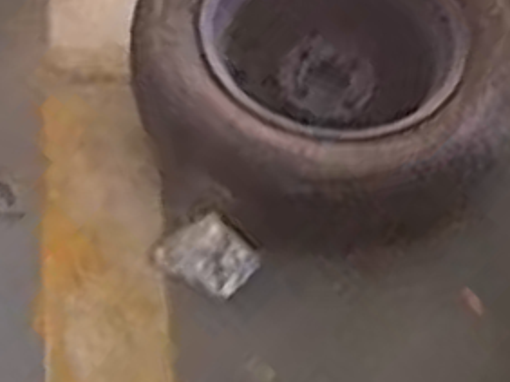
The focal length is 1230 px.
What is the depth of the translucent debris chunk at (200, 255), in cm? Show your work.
Opposite edges: (175, 228), (238, 291)
True size ~ 11.1 cm
Apparent size = sqrt((238 - 175)**2 + (291 - 228)**2) = 89 px
Depth = focal length * true size / apparent size = 1230 * 11.1 / 89 = 153.4 cm
